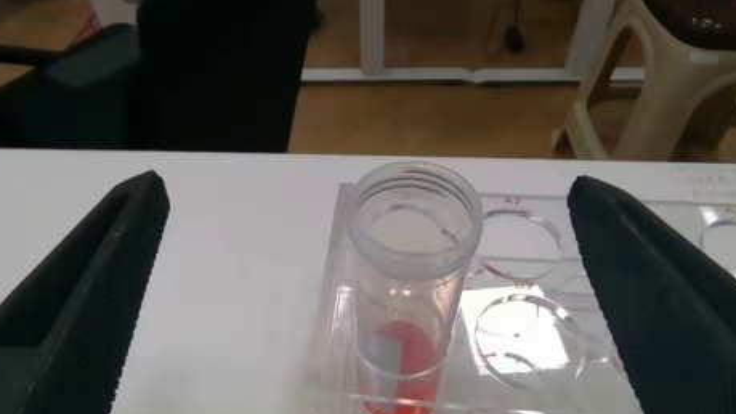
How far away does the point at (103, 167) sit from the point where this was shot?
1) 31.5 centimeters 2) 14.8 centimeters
1)
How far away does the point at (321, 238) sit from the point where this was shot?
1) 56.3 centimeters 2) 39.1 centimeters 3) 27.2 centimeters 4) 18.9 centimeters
3)
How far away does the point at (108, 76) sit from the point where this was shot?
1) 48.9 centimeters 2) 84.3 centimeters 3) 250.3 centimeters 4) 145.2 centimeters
1)
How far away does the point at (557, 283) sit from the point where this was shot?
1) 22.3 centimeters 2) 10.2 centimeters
1)
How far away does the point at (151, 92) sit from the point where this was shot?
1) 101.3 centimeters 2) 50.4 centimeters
2)
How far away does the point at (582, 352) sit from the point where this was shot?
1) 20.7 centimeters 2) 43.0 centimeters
1)
